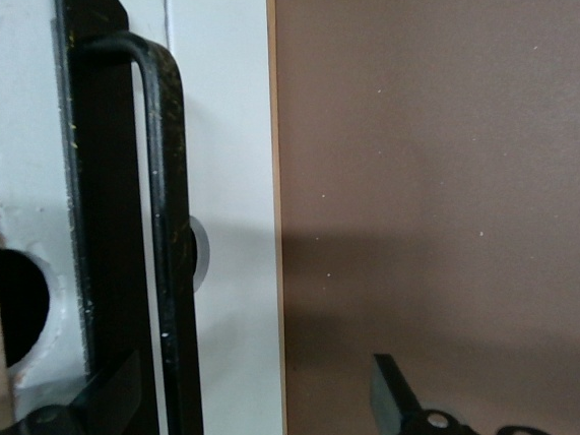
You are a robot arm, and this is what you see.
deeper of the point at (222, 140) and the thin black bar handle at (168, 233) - The point at (222, 140)
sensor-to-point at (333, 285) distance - 10.7 inches
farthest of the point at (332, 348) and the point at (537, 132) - The point at (332, 348)
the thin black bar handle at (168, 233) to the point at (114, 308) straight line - 1.5 inches
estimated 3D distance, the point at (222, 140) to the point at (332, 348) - 6.4 inches
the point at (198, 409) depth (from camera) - 5.6 inches
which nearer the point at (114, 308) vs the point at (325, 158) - The point at (114, 308)
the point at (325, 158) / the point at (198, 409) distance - 6.8 inches
